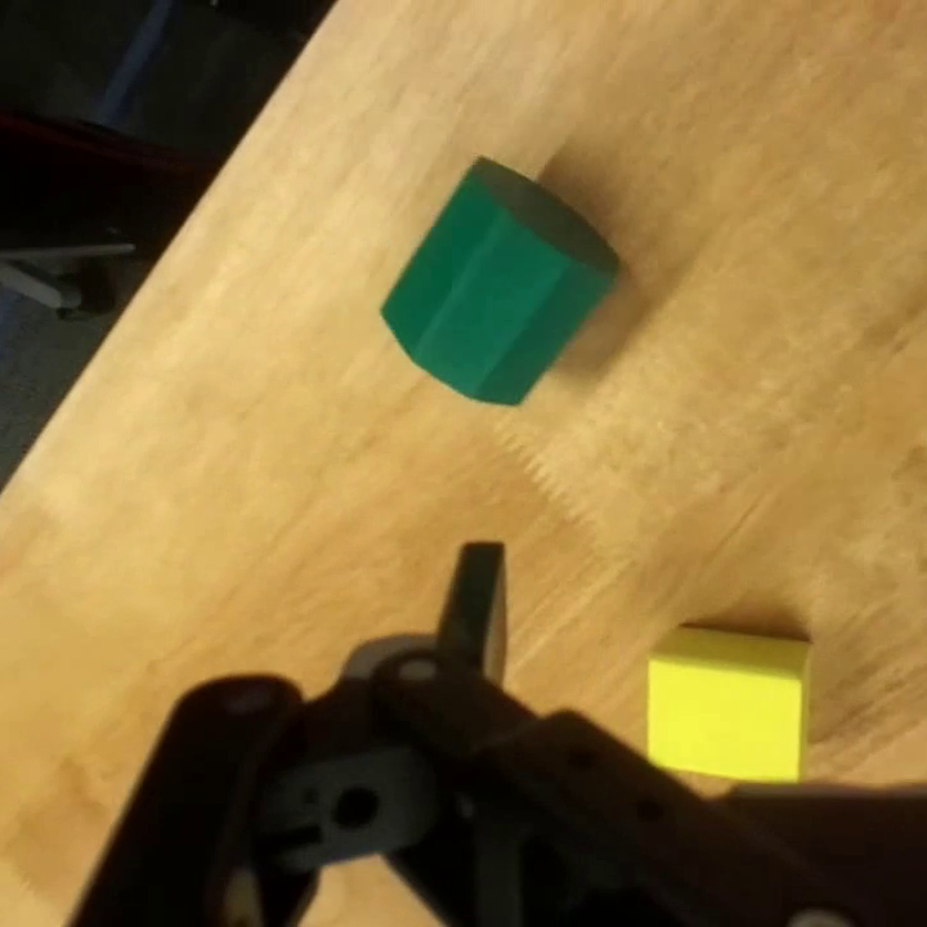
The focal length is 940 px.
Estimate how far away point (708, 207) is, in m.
0.209
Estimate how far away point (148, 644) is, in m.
0.298
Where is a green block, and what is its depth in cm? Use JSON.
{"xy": [500, 283], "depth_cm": 18.3}
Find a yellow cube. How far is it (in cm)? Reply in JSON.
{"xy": [726, 708], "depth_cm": 20.8}
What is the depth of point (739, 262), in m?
0.210
